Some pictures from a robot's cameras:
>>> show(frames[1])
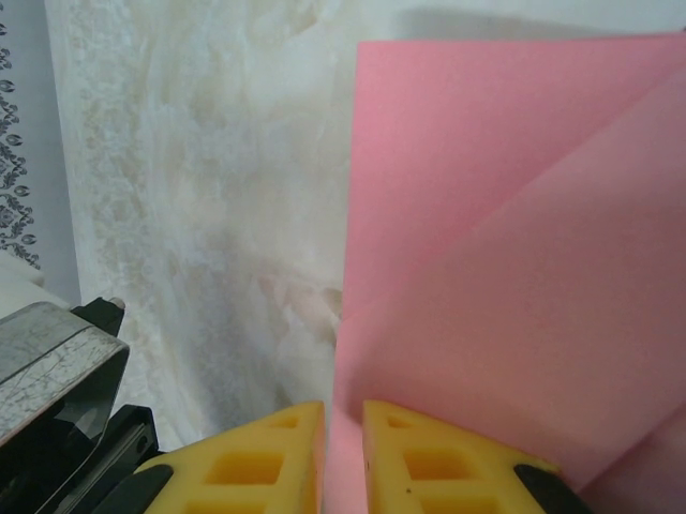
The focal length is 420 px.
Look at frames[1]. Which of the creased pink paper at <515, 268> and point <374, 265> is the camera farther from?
My answer is point <374, 265>.
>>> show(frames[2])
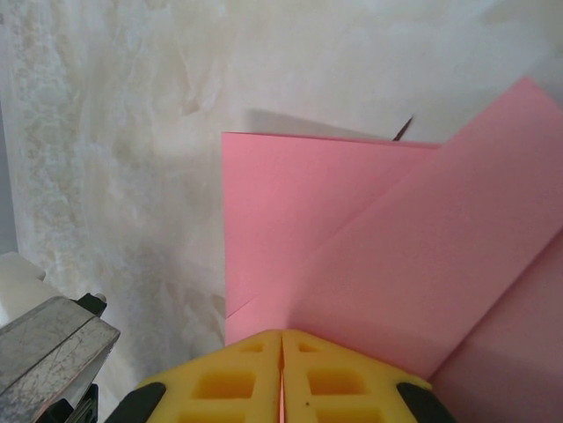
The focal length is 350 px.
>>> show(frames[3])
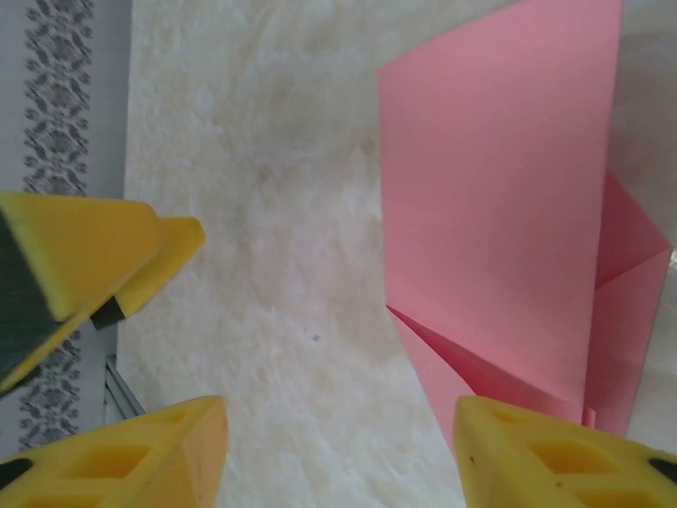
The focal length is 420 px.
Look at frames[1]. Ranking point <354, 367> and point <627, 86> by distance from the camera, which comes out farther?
It would be point <354, 367>.
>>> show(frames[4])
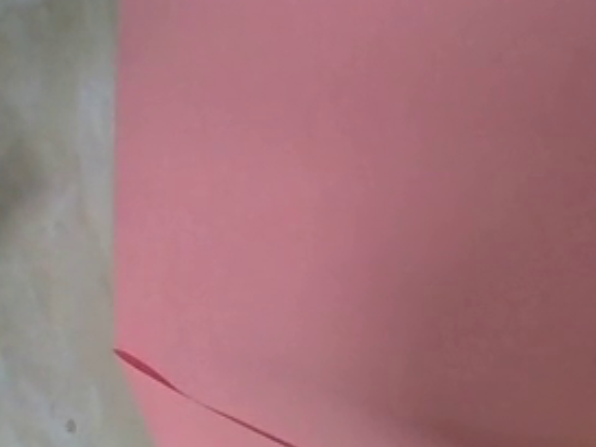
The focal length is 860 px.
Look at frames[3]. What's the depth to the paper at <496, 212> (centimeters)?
It's 13.7 cm away.
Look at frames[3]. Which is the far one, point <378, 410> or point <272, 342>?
Point <272, 342> is the farther one.
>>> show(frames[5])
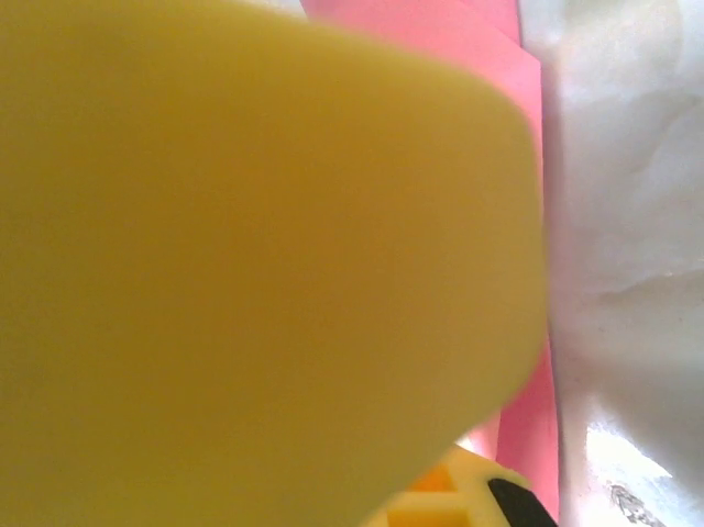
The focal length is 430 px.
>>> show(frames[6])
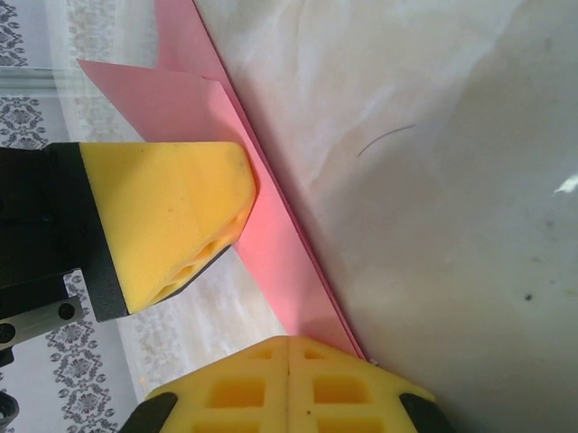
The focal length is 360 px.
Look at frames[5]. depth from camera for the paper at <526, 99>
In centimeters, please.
It's roughly 9.5 cm from the lens.
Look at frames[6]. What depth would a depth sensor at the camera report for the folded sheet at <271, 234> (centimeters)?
Around 9.9 cm.
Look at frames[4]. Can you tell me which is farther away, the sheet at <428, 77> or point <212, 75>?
The more distant is point <212, 75>.
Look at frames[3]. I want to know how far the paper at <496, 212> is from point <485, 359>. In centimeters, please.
About 5.0 cm, straight-line.
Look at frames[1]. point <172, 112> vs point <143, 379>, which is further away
I'd go with point <143, 379>.
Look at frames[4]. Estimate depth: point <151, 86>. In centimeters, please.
The camera is 15.4 cm from point <151, 86>.
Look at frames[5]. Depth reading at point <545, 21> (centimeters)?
About 9.0 cm from the camera.
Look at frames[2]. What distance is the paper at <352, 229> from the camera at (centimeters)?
Roughly 7.5 cm.
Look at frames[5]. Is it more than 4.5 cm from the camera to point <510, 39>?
yes
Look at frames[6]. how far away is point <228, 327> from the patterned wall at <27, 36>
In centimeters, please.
68.5 cm or so.
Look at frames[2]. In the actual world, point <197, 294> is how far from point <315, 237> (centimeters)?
They're about 6.7 cm apart.
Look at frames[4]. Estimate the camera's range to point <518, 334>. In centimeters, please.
Depth: 9.7 cm.
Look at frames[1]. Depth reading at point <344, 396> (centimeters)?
Somewhere near 10.1 cm.
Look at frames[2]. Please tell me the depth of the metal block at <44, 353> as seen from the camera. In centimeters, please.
Maybe 8.3 cm.
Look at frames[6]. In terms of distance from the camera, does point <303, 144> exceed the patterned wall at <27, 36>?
no
